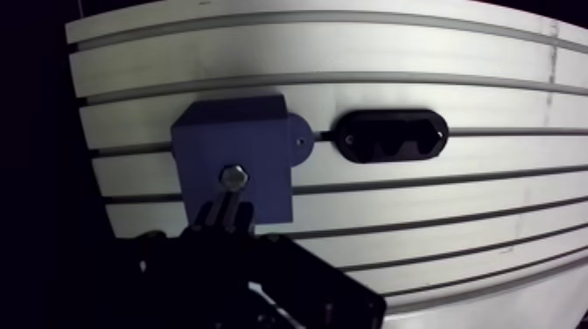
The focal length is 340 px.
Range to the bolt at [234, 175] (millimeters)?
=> In camera coordinates, the bolt at [234, 175] has a depth of 214 mm.
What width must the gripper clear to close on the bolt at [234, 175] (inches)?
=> Measured across, the bolt at [234, 175] comes to 0.7 in.
